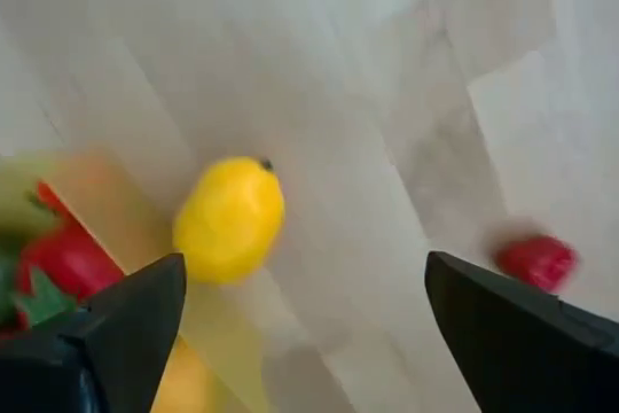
* **the lemon seen at [228, 220] side relative to gripper (left/right):** left
* **TCP to the lemon seen at [228, 220] along tool axis (cm):** 6.2
